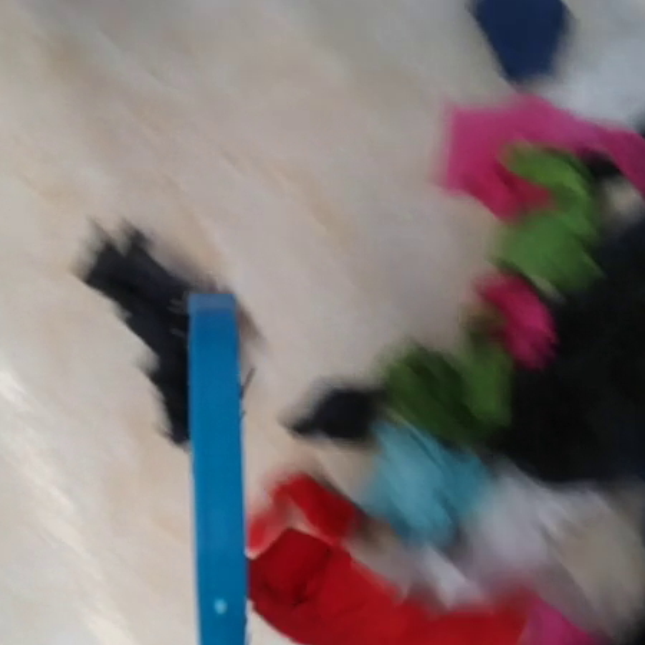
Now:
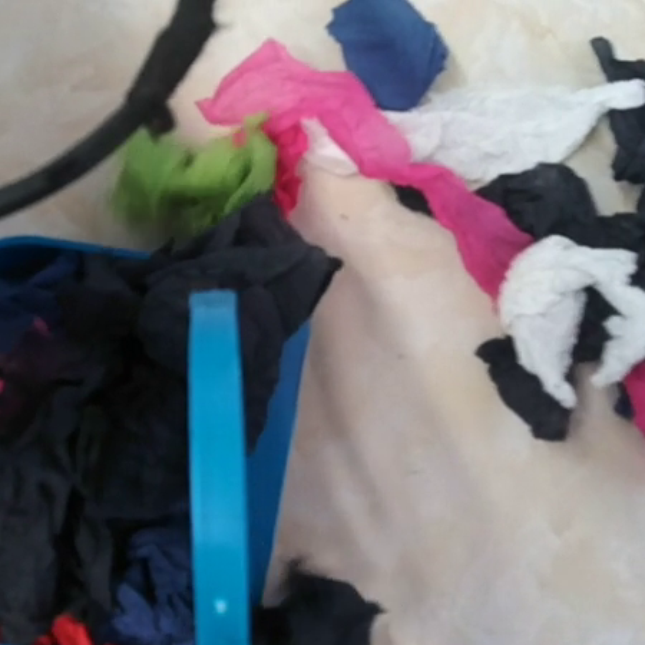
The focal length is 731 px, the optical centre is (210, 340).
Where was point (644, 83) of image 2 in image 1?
out of view
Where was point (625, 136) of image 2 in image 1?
out of view
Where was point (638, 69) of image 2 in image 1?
out of view
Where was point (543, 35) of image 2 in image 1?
out of view
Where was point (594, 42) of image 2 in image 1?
out of view
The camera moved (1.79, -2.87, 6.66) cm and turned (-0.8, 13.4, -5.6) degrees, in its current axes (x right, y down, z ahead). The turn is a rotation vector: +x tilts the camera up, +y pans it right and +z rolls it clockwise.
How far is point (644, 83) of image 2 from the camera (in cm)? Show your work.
Match in image 1: out of view, so can't triangulate
Depth ≈ 24.3 cm
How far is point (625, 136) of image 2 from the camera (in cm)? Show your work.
Match in image 1: out of view, so can't triangulate
Depth ≈ 24.1 cm
